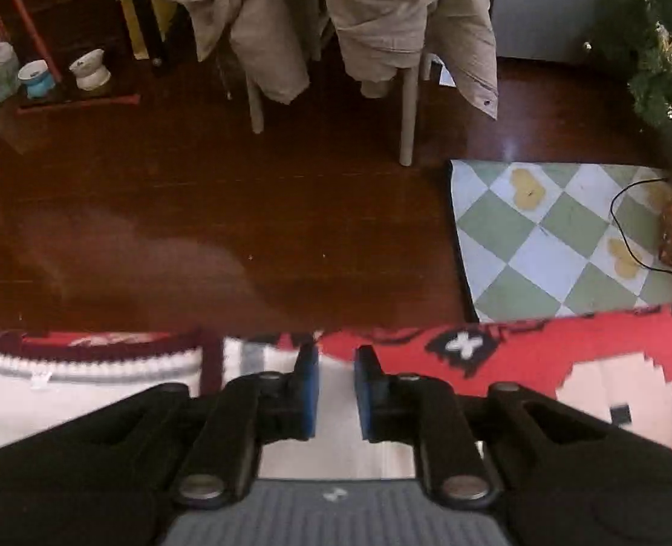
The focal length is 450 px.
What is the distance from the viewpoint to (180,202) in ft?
3.075

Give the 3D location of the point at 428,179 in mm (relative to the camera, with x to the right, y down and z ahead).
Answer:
(196, -197, 921)

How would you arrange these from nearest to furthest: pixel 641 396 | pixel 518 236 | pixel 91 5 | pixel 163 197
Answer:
pixel 641 396, pixel 518 236, pixel 163 197, pixel 91 5

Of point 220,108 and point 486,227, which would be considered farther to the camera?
point 220,108

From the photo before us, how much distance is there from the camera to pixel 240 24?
27.38 inches

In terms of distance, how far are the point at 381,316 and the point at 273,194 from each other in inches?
14.08

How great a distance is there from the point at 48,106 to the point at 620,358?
64.07 inches

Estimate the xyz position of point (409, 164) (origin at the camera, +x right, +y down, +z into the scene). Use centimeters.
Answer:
(15.8, -23.3, 93.9)

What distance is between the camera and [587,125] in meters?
0.993

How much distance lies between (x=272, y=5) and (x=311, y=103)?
1.345 feet

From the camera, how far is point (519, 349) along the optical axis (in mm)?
178

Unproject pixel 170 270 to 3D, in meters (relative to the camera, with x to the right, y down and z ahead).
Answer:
(-0.328, -0.003, 0.847)

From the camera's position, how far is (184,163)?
1.002 m

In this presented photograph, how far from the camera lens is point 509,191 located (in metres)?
0.868

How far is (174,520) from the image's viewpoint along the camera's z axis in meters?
0.050

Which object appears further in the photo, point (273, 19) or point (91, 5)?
point (91, 5)

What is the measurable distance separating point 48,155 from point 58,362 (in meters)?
1.204

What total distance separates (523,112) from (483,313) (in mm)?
603

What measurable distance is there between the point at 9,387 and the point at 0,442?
0.028 metres

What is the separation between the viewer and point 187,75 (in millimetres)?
1206

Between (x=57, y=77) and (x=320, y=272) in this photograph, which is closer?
(x=320, y=272)

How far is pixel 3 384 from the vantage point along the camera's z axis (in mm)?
171

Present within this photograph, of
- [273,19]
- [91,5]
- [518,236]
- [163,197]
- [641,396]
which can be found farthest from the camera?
[91,5]
